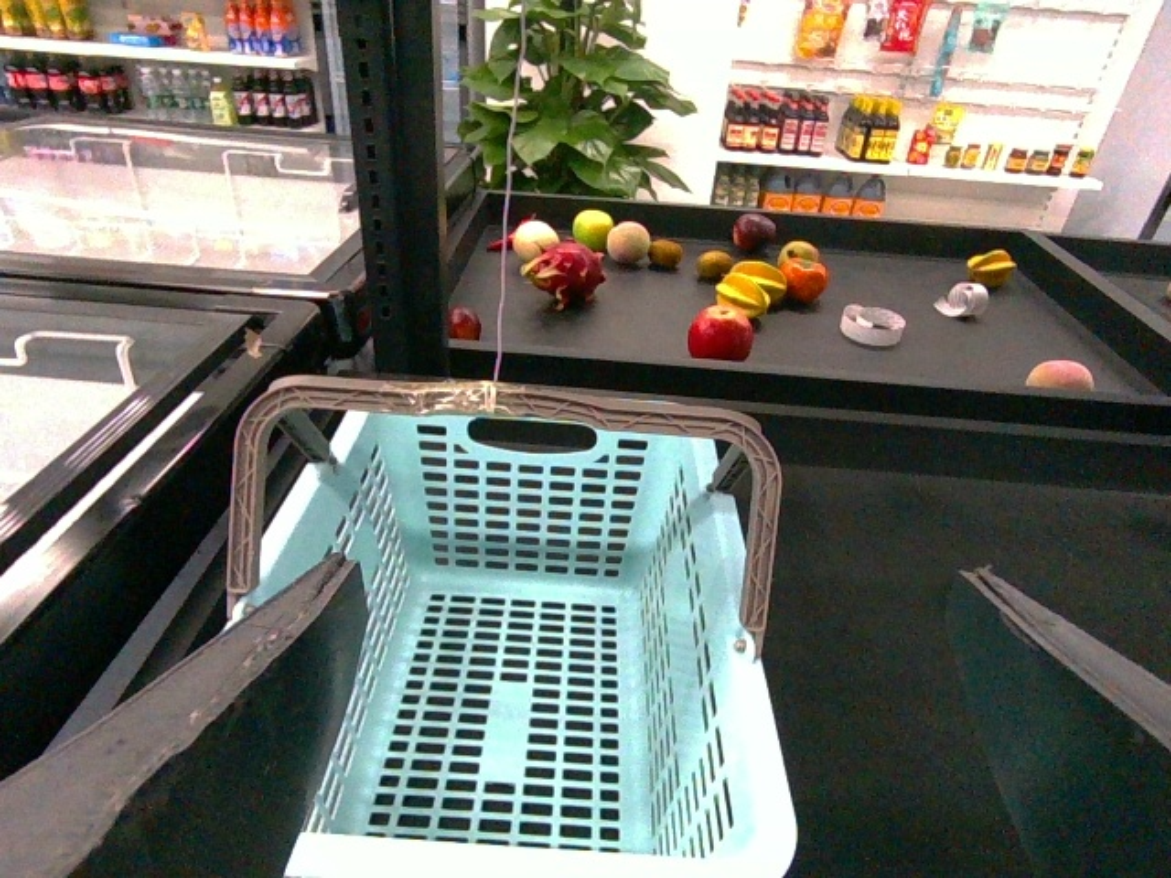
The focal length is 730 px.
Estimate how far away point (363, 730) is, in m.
0.548
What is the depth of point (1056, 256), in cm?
143.4
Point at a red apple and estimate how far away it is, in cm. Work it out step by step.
Pixel: (721, 330)
Endpoints: (688, 331), (752, 331)
Size in pixels = 752 - 688 = 64 px
True size ≈ 9.4 cm
Depth = focal length × true size / size in pixels = 730 × 9.4 / 64 = 107.2 cm
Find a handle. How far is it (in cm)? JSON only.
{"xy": [311, 392], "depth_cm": 37.8}
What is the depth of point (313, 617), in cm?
8.4
